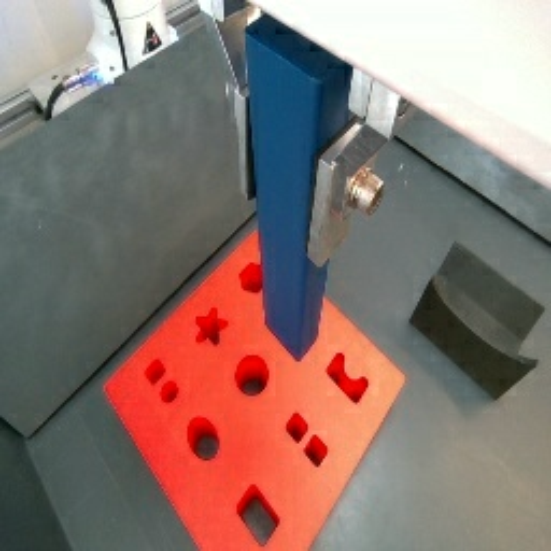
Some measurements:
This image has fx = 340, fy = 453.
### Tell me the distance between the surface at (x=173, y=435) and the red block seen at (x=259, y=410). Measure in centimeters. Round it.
Just about 9 cm.

